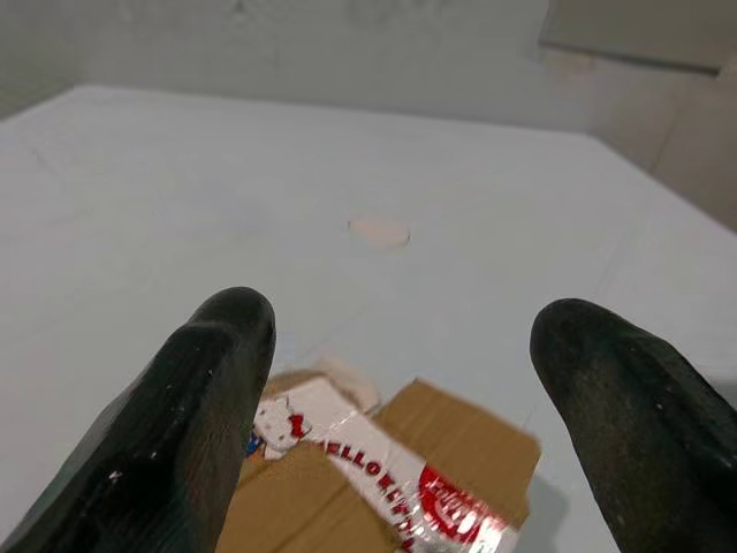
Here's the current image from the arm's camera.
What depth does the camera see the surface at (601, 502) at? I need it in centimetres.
8.0 cm.
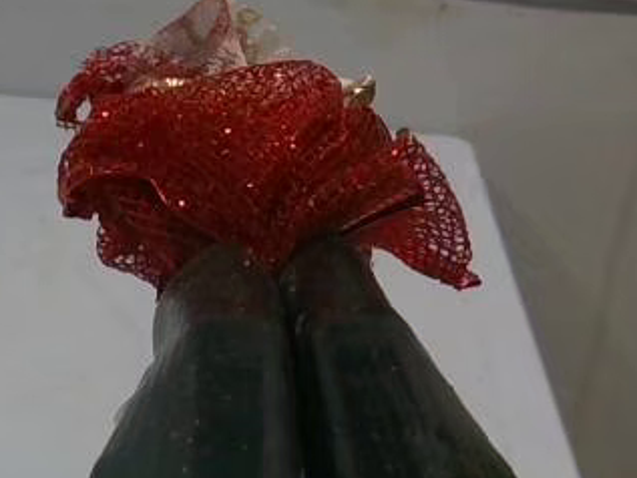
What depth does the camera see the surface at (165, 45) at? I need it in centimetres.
12.7 cm.
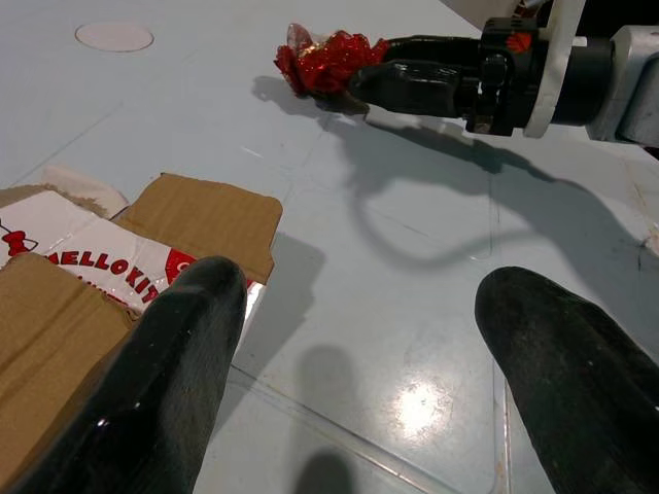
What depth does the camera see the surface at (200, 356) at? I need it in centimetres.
7.2 cm.
